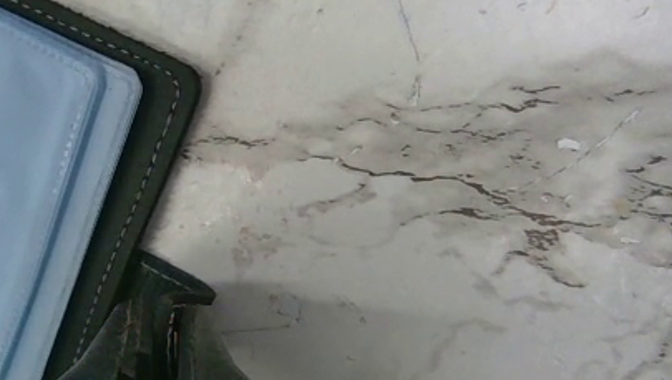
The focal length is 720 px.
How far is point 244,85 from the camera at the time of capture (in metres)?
0.14

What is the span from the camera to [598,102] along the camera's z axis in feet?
0.45

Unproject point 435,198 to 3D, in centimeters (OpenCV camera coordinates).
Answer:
(1.8, 0.2, 14.5)

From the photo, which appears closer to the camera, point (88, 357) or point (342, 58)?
point (88, 357)

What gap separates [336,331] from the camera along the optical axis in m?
0.15

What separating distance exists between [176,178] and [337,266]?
3.8cm

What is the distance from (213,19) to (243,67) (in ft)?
0.04

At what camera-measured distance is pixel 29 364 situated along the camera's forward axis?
0.15 m

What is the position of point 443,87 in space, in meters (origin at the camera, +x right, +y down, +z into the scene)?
(0.019, -0.019, 0.140)

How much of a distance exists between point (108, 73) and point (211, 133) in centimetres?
2.4

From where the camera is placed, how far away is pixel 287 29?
14.1 centimetres

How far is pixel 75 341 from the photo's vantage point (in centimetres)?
15.4

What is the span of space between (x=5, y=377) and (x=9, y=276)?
0.03 meters

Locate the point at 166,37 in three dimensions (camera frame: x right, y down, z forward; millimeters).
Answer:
(-35, -31, 145)

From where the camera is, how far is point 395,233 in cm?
14.7

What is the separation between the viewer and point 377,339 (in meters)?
0.15

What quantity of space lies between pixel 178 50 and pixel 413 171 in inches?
2.08

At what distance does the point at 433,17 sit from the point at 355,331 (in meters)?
0.06

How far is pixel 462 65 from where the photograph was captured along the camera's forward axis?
0.14m

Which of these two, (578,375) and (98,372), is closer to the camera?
(98,372)
